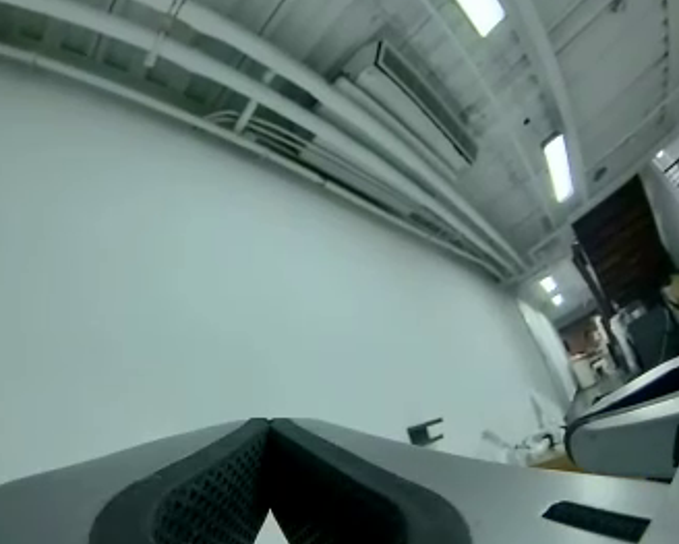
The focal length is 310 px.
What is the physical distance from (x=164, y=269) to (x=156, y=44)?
2.979 ft

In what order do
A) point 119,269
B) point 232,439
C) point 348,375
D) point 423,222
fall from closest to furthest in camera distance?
point 232,439 < point 119,269 < point 348,375 < point 423,222

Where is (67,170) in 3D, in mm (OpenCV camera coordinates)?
(-836, -329, 716)

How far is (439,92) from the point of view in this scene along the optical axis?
6.537 ft

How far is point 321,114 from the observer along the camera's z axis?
5.000 feet

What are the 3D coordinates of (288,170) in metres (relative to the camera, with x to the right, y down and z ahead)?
(-0.276, -0.586, 1.735)

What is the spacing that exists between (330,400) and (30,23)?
2098 millimetres

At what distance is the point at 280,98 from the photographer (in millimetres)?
1319

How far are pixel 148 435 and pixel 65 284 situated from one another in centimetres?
42.0

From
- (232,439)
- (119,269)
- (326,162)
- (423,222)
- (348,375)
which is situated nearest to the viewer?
(232,439)

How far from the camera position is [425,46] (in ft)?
5.47

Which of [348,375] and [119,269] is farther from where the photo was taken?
[348,375]

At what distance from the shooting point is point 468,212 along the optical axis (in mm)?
2644

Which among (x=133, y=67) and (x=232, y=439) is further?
(x=133, y=67)

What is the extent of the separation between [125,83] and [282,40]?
831 millimetres

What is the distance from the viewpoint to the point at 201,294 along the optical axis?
2.892ft

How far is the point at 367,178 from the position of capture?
6.735ft

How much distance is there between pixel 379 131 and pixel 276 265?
100.4 centimetres

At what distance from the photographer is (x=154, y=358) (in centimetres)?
66.3

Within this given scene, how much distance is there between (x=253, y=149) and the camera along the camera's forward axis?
1.46 m

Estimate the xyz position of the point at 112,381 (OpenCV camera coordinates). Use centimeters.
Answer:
(-49.0, 25.4, 55.5)

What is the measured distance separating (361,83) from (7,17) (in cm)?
178.7

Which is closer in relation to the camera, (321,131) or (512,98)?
(321,131)
